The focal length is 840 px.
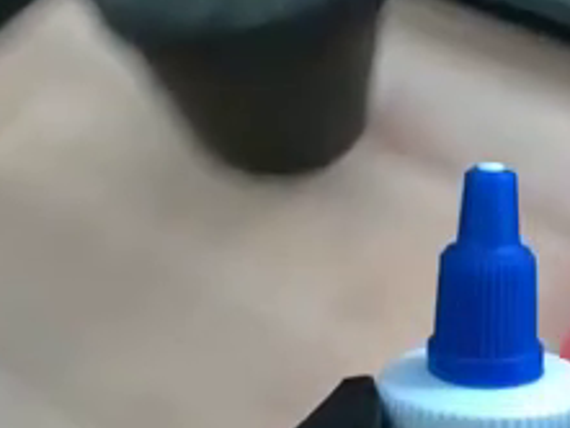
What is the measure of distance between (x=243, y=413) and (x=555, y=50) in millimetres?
217

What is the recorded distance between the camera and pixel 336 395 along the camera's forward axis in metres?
0.098

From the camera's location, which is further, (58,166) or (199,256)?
(58,166)

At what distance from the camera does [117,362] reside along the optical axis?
31.7cm

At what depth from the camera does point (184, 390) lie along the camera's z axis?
0.306 metres

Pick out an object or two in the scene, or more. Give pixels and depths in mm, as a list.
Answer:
- blue-tipped bottle (478, 382): 92 mm

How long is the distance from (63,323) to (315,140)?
0.393ft

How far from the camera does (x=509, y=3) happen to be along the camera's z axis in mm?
383

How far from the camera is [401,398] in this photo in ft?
0.305

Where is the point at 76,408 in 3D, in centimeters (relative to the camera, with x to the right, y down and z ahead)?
(-7.3, 7.0, 30.8)

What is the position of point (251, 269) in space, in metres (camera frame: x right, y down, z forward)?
(-0.012, 0.022, 0.333)

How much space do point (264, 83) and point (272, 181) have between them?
0.228 ft

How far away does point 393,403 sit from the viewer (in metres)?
0.093

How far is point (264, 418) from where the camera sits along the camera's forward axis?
0.294 m

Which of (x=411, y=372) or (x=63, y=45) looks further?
(x=63, y=45)

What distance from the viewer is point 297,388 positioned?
0.981 ft

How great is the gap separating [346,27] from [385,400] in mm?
212

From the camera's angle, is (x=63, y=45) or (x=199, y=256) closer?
(x=199, y=256)
